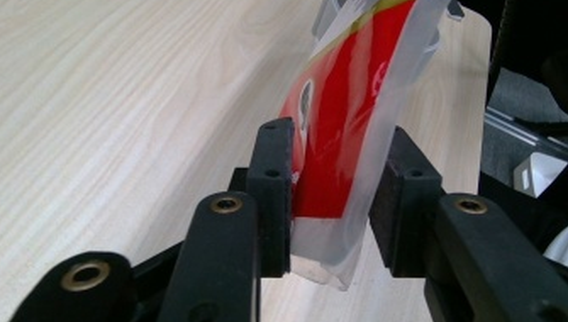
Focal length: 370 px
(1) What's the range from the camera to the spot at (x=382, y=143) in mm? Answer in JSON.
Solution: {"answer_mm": 85}
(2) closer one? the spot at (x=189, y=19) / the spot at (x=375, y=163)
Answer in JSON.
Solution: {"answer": "spot at (x=375, y=163)"}
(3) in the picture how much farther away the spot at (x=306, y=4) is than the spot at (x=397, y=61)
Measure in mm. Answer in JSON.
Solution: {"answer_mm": 325}
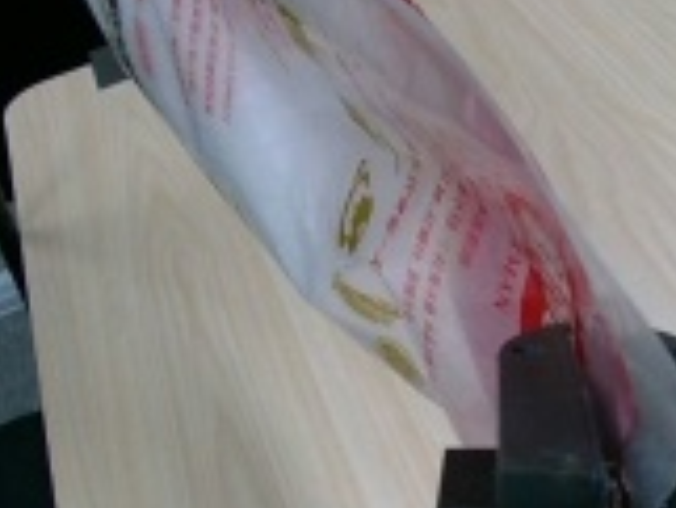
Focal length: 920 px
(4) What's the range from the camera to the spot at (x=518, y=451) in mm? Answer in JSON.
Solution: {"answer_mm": 78}
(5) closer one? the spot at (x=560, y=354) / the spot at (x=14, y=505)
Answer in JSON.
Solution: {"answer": "spot at (x=560, y=354)"}
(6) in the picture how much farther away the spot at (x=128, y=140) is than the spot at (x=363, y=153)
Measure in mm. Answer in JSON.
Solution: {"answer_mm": 392}
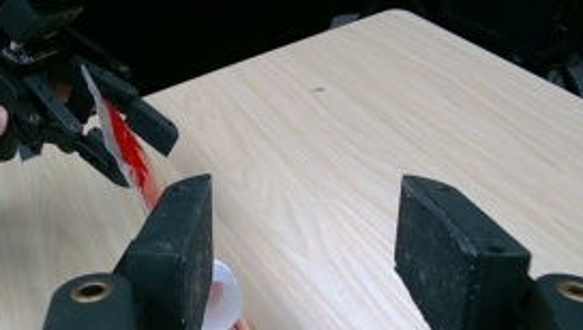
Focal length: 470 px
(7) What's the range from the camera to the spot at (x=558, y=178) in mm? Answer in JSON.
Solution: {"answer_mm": 425}
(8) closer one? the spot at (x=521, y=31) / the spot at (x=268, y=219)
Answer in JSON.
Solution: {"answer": "spot at (x=268, y=219)"}
